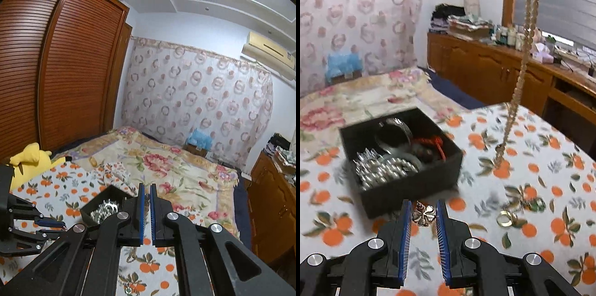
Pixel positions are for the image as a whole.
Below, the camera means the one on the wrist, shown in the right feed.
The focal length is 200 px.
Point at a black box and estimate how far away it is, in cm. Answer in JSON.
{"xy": [403, 159], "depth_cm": 27.7}
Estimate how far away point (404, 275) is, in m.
0.07
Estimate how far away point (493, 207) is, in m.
0.24
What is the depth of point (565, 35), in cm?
111.8
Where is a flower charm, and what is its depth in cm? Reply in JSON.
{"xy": [423, 214], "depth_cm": 12.5}
